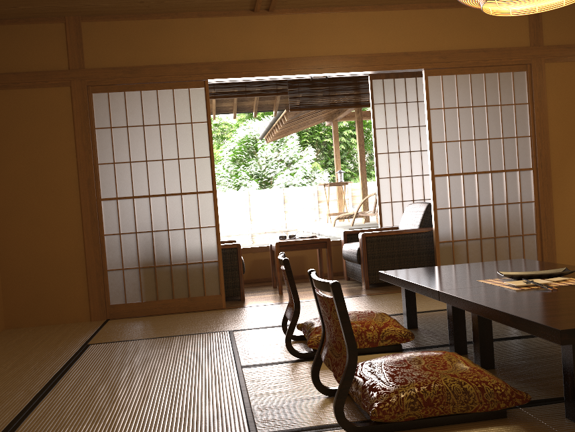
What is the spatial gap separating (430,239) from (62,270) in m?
3.31

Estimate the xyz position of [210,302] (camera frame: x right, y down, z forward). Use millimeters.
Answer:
(-657, 737, 5033)

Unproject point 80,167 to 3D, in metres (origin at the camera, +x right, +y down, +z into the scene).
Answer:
(-1.70, -0.40, 4.86)

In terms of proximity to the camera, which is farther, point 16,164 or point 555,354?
point 16,164

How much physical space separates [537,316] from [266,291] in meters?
3.93

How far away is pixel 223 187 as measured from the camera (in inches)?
688

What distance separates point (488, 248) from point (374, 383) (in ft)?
22.8

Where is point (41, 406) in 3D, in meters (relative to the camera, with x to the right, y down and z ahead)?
(-1.11, 0.86, 2.65)

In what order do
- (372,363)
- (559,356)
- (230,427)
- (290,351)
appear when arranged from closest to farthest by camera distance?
(230,427) → (372,363) → (559,356) → (290,351)

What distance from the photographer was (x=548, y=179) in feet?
17.8

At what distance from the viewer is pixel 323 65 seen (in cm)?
513

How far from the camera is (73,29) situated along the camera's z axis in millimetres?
4851

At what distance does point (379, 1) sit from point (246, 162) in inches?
492

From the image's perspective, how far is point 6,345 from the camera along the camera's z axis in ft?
13.5

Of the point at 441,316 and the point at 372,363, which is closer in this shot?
the point at 372,363

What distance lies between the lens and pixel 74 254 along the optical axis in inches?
191

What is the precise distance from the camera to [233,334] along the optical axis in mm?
3960

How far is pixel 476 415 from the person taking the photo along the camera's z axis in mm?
2120

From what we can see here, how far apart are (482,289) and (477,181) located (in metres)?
2.74

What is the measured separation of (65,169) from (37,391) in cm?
239

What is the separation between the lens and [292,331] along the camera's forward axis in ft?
10.4

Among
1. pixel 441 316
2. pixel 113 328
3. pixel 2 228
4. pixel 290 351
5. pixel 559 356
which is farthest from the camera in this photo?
pixel 2 228

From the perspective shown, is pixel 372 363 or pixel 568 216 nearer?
pixel 372 363
